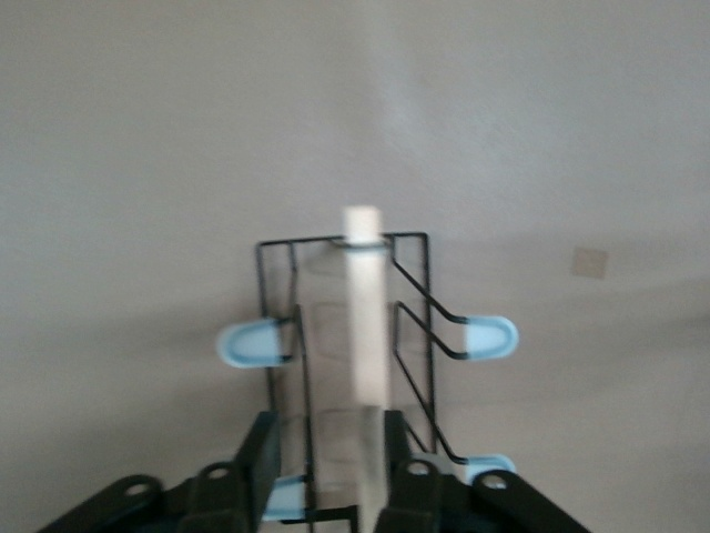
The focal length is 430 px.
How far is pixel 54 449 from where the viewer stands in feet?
1.105

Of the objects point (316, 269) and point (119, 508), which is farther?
point (316, 269)

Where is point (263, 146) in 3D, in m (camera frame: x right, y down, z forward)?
(-0.072, -0.095, 0.327)

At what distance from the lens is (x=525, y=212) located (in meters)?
0.347

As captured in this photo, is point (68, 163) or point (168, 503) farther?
point (68, 163)

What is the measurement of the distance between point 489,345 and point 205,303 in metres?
0.225

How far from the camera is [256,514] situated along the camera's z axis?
5.00 inches

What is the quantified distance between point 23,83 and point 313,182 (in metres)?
0.220

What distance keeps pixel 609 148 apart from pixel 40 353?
479 mm

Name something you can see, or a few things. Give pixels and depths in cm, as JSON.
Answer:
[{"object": "wooden rod", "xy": [365, 322], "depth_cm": 17.5}]

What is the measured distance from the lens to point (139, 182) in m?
0.322

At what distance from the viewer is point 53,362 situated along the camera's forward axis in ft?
1.084

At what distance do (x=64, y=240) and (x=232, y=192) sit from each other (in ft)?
0.430

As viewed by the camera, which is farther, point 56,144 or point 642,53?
point 642,53

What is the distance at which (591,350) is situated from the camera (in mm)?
362

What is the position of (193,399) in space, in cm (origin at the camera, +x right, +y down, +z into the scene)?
(-13.1, 10.2, 34.1)

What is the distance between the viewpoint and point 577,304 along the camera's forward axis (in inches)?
14.07

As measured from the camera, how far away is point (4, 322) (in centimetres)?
32.5
